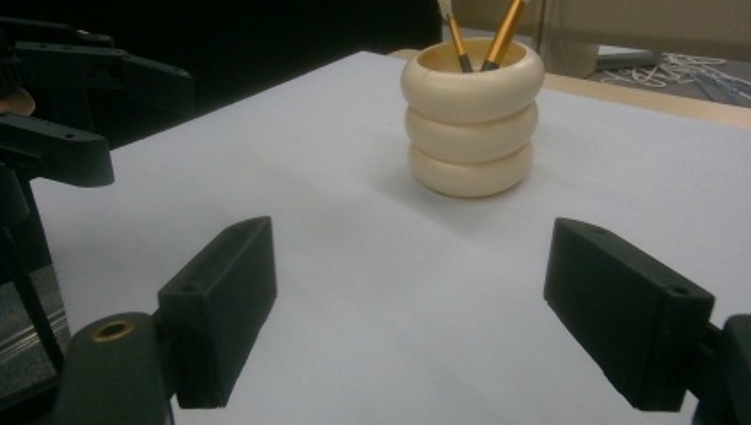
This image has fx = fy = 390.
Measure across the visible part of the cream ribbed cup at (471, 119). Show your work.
Real size ≈ 9.7 cm
Endpoints: (404, 119), (537, 119)
Apparent size = 537 - 404 = 133 px
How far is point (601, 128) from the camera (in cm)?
36.4
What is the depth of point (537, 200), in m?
0.294
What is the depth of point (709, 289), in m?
0.214
